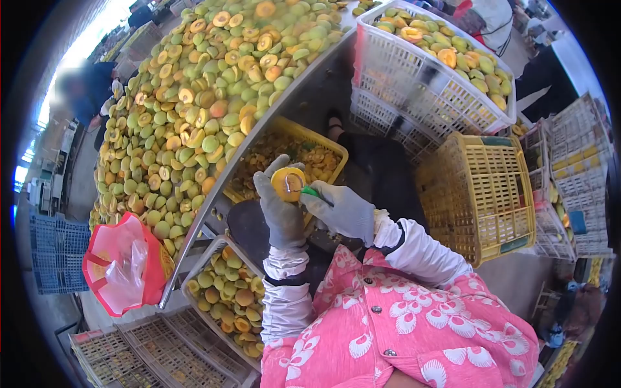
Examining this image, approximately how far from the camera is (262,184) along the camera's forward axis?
0.28m

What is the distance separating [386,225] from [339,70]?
3.415ft

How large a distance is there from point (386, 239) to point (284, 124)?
590 millimetres

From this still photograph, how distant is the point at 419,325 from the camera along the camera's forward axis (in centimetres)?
18.5

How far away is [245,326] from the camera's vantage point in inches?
23.61

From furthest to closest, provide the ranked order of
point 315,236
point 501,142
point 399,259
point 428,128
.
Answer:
point 315,236
point 428,128
point 501,142
point 399,259

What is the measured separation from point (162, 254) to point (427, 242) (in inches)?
24.19

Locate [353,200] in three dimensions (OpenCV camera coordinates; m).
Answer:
(0.052, -0.004, 0.299)

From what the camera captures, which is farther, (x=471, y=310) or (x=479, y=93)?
(x=479, y=93)

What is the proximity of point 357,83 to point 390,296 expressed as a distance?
0.68 metres

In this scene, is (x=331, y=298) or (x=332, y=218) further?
(x=331, y=298)

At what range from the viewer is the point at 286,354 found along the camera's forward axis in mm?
251

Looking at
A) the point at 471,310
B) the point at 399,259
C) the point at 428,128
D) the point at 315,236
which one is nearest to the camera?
the point at 471,310

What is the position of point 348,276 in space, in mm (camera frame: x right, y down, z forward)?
(57, 144, 367)

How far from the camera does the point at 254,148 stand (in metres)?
0.80

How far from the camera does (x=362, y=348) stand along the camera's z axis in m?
0.18

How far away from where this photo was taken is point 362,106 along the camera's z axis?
0.76 meters

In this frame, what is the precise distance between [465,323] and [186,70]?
98.2 centimetres

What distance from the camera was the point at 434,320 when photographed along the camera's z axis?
0.18 metres

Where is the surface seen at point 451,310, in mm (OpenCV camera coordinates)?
(174, 142, 190)

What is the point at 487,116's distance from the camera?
349 millimetres

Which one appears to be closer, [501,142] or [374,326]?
[374,326]

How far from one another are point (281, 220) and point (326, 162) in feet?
1.40
